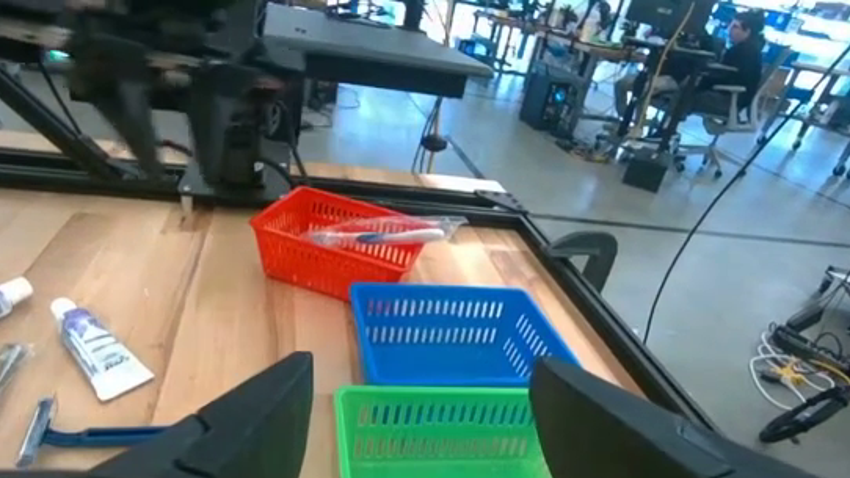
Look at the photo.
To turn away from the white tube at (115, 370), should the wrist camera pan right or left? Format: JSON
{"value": "right"}

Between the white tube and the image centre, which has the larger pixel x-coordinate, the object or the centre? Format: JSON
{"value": "the centre"}

